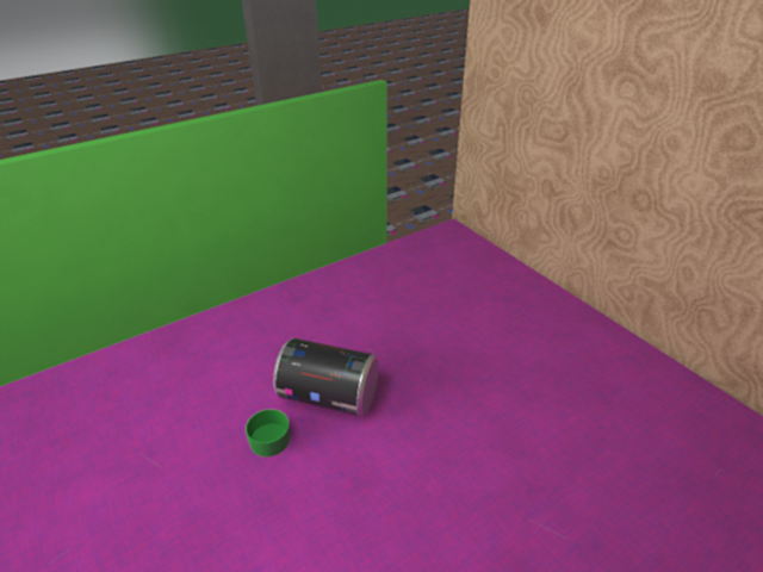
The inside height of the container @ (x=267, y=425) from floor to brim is 2.3 cm.
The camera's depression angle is 37 deg.
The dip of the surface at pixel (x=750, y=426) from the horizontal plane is 0 deg.
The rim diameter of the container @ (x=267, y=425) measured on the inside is 4.6 cm.
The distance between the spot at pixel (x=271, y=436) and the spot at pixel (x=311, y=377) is 8.5 cm.
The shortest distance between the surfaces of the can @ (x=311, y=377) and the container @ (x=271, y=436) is 2.1 cm.
